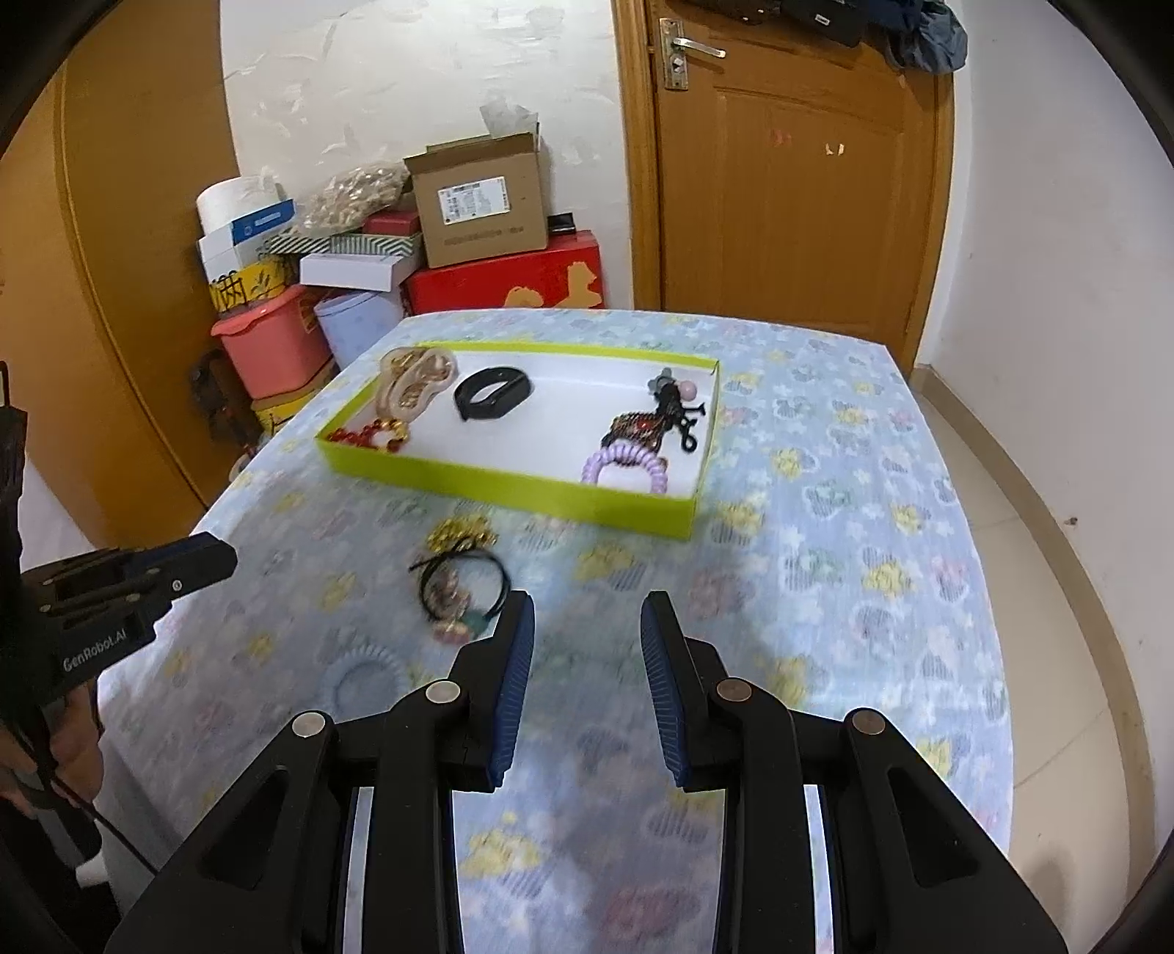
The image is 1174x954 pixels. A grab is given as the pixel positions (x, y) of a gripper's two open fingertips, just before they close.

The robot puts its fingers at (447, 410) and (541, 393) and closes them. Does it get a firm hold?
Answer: Yes

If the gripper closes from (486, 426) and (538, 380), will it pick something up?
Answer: Yes

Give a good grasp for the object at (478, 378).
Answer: [[444, 410], [542, 385]]

